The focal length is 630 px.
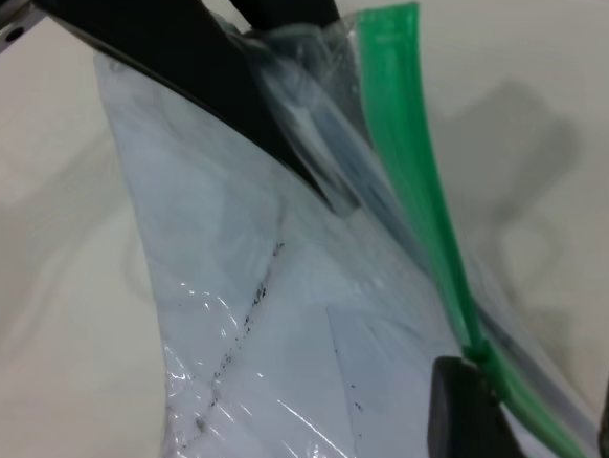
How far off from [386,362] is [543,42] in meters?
0.177

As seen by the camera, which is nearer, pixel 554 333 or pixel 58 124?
pixel 554 333

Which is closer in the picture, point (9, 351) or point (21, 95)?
point (9, 351)

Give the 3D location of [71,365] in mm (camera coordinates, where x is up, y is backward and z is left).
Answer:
(-78, -362, 133)

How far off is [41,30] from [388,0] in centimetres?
27.7

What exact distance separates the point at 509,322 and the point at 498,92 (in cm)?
11.8

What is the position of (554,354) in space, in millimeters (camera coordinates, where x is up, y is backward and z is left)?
(-51, -265, -102)

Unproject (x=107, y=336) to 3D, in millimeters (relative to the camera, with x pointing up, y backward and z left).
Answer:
(-61, -359, 112)

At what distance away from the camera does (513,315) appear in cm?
27.6

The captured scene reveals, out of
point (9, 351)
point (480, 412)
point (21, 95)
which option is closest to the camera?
point (480, 412)

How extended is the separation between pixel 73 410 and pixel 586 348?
10.28 inches

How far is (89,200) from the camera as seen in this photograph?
1.321ft

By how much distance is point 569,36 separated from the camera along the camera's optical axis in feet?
1.041

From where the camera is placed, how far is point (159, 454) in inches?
12.55

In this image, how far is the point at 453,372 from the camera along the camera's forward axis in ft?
0.381

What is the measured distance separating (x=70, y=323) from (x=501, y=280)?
243mm

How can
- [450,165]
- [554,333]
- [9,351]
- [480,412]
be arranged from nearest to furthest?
[480,412] < [554,333] < [450,165] < [9,351]

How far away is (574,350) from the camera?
26.4 centimetres

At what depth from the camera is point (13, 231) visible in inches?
16.56

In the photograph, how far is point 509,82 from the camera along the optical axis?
0.321 meters

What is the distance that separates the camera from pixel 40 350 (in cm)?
37.5

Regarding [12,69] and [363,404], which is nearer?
[363,404]

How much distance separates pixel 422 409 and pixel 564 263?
0.088 meters
